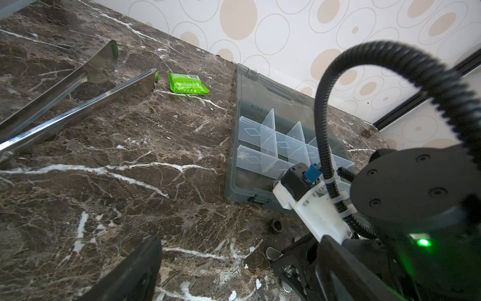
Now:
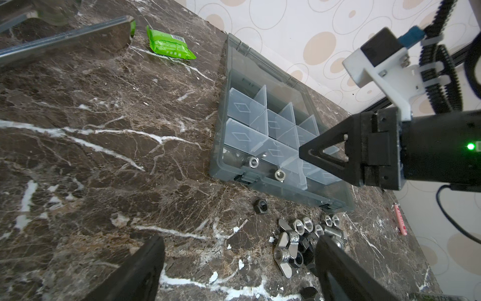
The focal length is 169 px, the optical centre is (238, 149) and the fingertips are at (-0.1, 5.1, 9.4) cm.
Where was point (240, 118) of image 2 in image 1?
[251, 141]
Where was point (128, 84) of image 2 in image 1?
[153, 123]
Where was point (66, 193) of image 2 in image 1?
[108, 220]
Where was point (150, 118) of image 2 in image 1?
[172, 150]
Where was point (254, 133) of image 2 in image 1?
[264, 155]
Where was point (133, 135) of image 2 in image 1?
[159, 167]
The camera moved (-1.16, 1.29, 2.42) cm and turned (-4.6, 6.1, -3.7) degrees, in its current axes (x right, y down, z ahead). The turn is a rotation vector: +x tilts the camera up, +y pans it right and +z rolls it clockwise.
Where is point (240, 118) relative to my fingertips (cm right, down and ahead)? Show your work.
Match in image 1: (251, 141)
Lens distortion: small, but non-square pixels can throw off triangulation
Estimated depth ≈ 32.9 cm
Right of the camera ≈ 0.3 cm
Down from the camera ≈ -5.8 cm
Offset = (right, down, depth) - fingertips = (0.3, -5.8, 32.9) - (-0.1, 5.1, 9.4) = (0.4, -10.9, 23.5) cm
Is that point where the fingertips would close? no
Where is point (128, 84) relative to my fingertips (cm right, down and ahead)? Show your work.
Match in image 1: (153, 123)
Lens distortion: small, but non-square pixels can throw off triangulation
Estimated depth ≈ 24.7 cm
Right of the camera ≈ -16.2 cm
Down from the camera ≈ -9.0 cm
Offset = (right, down, depth) - fingertips = (-16.2, -9.0, 24.7) - (-0.1, 5.1, 9.4) = (-16.1, -14.1, 15.3) cm
Is that point where the fingertips would close? no
